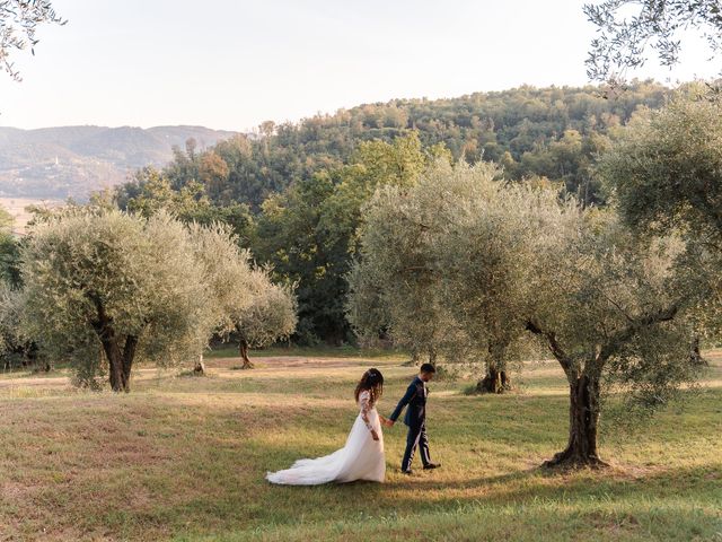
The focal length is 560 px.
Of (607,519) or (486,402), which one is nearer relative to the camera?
(607,519)

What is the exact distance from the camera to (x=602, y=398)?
15.6m

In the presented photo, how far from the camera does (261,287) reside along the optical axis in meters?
51.2

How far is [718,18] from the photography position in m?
10.1

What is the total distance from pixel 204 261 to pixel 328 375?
15.5m

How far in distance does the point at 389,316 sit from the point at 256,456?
2047 centimetres

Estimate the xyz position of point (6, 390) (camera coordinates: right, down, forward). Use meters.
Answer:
(-18.92, 6.35, 29.92)

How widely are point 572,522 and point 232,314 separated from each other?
1614 inches

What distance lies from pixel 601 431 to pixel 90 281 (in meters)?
22.1

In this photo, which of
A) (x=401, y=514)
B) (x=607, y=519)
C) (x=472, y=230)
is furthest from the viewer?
(x=472, y=230)

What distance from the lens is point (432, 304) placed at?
27.3 meters

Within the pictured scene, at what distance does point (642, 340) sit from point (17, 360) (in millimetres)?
63000

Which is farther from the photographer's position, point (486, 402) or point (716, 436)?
point (486, 402)

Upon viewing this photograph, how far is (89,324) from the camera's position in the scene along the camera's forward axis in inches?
1049

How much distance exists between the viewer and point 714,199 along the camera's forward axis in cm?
1417

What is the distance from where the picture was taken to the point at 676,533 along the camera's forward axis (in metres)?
8.55

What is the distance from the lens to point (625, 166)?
15.0 meters

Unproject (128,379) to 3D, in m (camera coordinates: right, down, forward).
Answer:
(-11.52, 5.38, 27.75)

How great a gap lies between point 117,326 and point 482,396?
17453 mm

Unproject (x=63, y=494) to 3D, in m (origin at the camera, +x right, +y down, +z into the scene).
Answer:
(-6.58, 4.93, 12.41)

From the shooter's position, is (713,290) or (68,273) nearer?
(713,290)

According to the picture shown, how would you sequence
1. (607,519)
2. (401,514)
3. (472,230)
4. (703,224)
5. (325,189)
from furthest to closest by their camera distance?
(325,189) > (472,230) > (703,224) > (401,514) > (607,519)

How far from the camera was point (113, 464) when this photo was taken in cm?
1409
